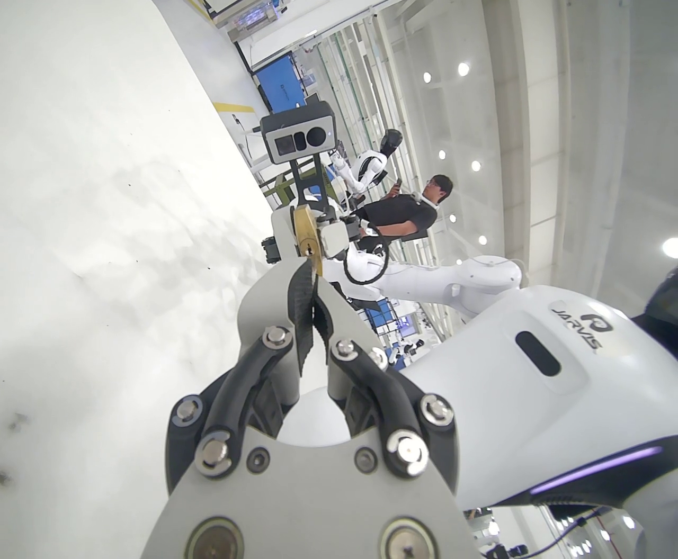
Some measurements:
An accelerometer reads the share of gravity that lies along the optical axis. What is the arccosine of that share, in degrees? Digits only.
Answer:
84
